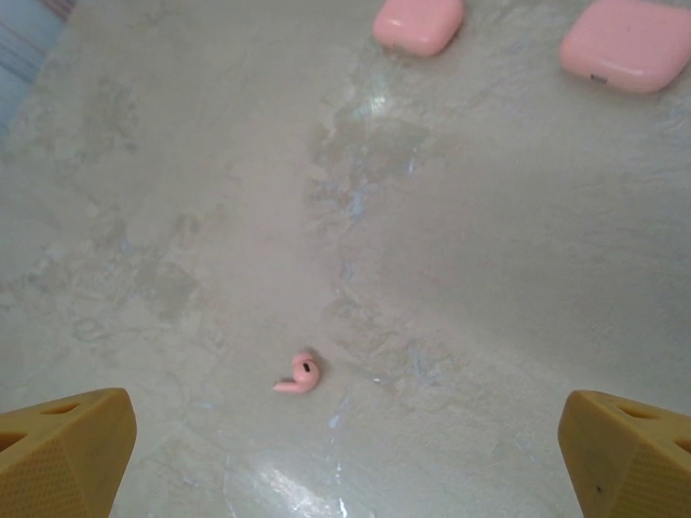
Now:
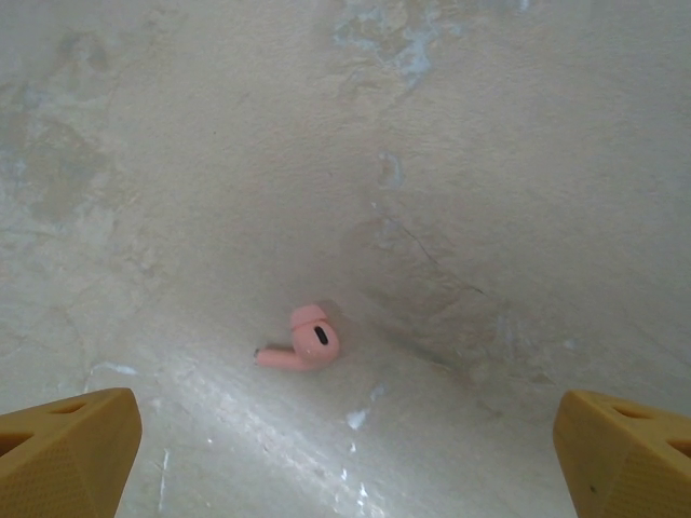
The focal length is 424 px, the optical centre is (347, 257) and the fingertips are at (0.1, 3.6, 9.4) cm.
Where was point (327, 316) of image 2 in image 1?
[312, 358]
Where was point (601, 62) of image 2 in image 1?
[453, 194]
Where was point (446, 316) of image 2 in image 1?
[380, 351]
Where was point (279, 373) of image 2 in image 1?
[288, 397]
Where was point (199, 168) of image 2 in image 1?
[245, 281]
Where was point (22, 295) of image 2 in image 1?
[151, 366]
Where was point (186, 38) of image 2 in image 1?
[238, 211]
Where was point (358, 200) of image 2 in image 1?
[329, 289]
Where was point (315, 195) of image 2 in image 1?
[306, 289]
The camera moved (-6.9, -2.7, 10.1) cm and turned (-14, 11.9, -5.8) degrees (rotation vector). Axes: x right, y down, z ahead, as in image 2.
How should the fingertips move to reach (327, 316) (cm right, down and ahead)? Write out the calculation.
Same point in image 1: (312, 358)
Lens distortion: small
With the camera's turn undone = (312, 358) rotated by (14, -11.9, 5.8) degrees = (217, 246)
Shift in x = 217 − 327 = -110 px
Pixels from centre = 217 − 347 = -130 px
Depth = (focal length × move right − pixels from centre × move ahead) / shift = (424 × (-6.9) − (-130) × 10.1) / (-110) = (-2925.6 − (-1313)) / (-110) = -1612.6 / (-110) = 14.7 cm
Right of the camera = (x − centre x) × depth / focal length = (327 − 347) × 14.7 / 424 = -0.7 cm
Down from the camera = (y − centre y) × depth / focal length = (316 − 257) × 14.7 / 424 = 2.0 cm
From the fingertips = (right, down, depth) − fingertips = (-0.7, 2.0, 14.7) − (0.1, 3.6, 9.4) = (-0.8, -1.6, 5.3) cm
Is that point where the fingertips would close? no
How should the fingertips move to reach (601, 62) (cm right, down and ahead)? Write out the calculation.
Same point in image 1: (453, 194)
Lens distortion: small
With the camera's turn undone = (453, 194) rotated by (14, -11.9, 5.8) degrees = (378, 93)
Shift in x = 378 − 601 = -223 px
Pixels from centre = 378 − 347 = 31 px
Depth = (focal length × move right − pixels from centre × move ahead) / shift = (424 × (-6.9) − 31 × 10.1) / (-223) = (-2925.6 − 313.1) / (-223) = -3238.7 / (-223) = 14.5 cm
Right of the camera ≈ 8.8 cm
Down from the camera ≈ -6.8 cm
From the fingertips = (right, down, depth) − fingertips = (8.8, -6.8, 14.5) − (0.1, 3.6, 9.4) = (8.7, -10.4, 5.1) cm
Is that point where the fingertips would close? no
